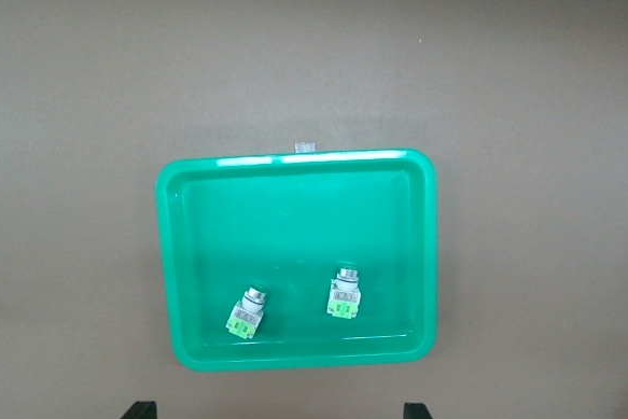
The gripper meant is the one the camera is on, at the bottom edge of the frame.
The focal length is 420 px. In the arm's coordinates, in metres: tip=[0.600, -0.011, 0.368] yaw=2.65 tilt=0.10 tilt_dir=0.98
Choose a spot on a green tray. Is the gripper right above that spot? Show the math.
Green tray: pixel (273, 222)
Going straight down, the gripper lands at: (302, 248)
Error right in the picture ≈ -0.037 m
Error up in the picture ≈ 0.035 m
Picture right, in the arm's axes = (cos(yaw), sin(yaw)) = (cos(2.65), sin(2.65)) = (-0.882, 0.472)
Picture up, in the arm's axes = (-sin(yaw), cos(yaw)) = (-0.472, -0.882)
Move = error right × picture right + error up × picture up = -0.037 × (-0.882, 0.472) + 0.035 × (-0.472, -0.882) = (0.016, -0.048) m
Target = tip + move = (0.600, -0.011) + (0.016, -0.048) = (0.616, -0.059) m
Distance to move = √(0.016² + (-0.048)²) = 0.051 m
Lined up (within 0.02 m)? 0.051 ≥ 0.02, so no
